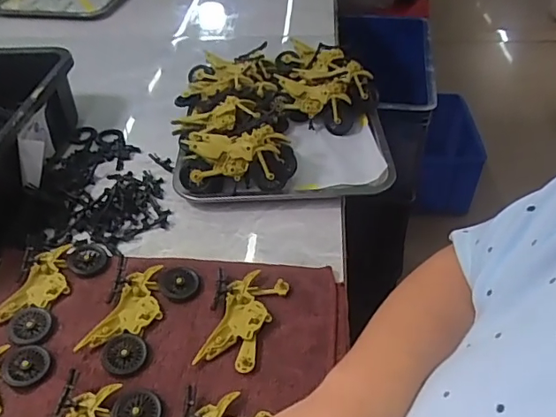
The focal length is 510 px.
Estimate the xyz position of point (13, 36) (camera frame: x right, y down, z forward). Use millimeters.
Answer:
(-539, -351, 1034)

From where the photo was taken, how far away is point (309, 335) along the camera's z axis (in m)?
0.446

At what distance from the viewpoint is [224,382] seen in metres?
0.410

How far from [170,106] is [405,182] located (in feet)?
1.692

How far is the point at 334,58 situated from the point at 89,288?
467mm

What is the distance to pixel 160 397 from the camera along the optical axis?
0.404 meters

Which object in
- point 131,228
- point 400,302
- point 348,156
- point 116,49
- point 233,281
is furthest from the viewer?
point 116,49

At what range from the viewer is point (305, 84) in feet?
2.303

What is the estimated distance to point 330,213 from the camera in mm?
579

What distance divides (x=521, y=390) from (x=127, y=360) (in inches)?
12.16

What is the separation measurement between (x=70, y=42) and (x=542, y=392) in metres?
1.007

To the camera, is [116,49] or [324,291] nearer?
[324,291]

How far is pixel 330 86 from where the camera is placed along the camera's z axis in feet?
2.193

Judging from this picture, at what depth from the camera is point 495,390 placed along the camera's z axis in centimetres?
25.4

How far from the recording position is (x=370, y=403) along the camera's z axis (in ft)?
1.003

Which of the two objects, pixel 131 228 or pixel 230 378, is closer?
pixel 230 378

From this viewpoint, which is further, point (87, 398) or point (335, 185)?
point (335, 185)

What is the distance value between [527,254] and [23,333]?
412 mm

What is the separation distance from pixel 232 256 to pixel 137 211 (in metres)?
0.133

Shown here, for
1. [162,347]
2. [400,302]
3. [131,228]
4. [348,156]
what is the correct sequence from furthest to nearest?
[348,156]
[131,228]
[162,347]
[400,302]

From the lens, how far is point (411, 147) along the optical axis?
970 mm

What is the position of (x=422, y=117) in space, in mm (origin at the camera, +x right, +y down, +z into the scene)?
(264, -166, 922)

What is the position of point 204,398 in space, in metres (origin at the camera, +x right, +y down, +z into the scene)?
(-0.058, 0.149, 0.398)
